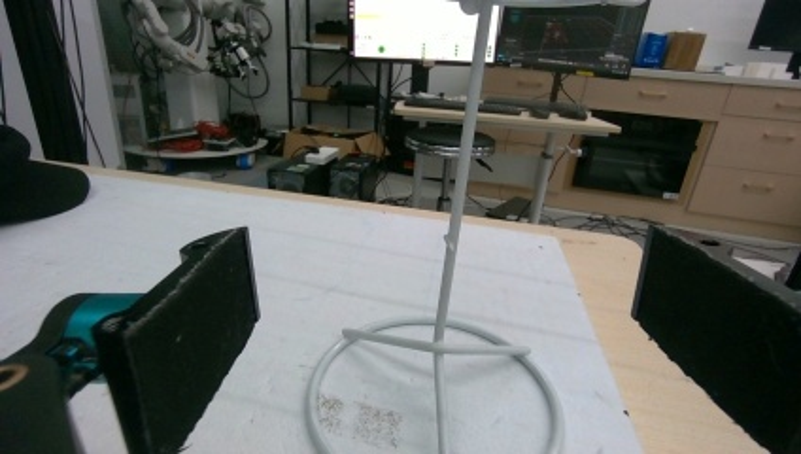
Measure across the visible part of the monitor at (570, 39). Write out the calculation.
Physical size ~ 53.9 cm
Edge pixels: (497, 39), (639, 39)
Size in the image = 639 - 497 = 142 px
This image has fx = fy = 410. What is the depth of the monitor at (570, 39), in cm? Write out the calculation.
Depth = focal length * physical size / size in the image = 410 * 53.9 / 142 = 155.6 cm
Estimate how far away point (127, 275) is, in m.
0.315
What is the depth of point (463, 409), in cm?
21.6
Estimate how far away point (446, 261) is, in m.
0.204
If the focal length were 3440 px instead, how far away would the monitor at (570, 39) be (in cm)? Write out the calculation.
Depth = focal length * physical size / size in the image = 3440 * 53.9 / 142 = 1305.7 cm
